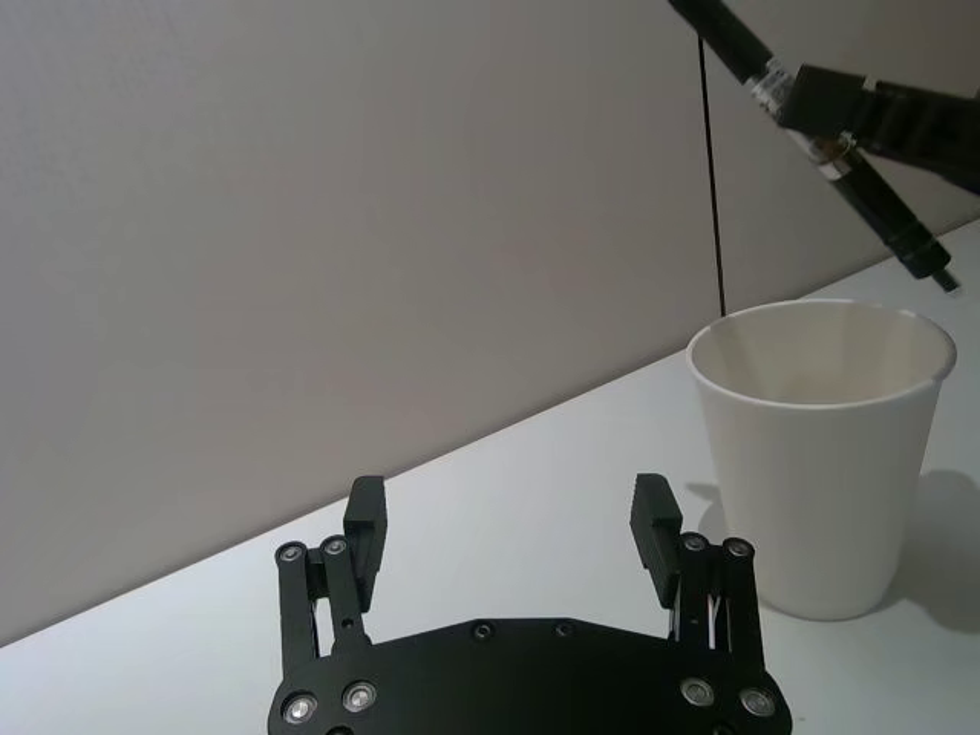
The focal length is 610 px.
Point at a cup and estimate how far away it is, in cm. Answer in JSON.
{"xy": [819, 444], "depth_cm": 19.7}
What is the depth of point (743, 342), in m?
0.263
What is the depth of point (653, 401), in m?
0.428
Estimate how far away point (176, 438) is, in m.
0.359
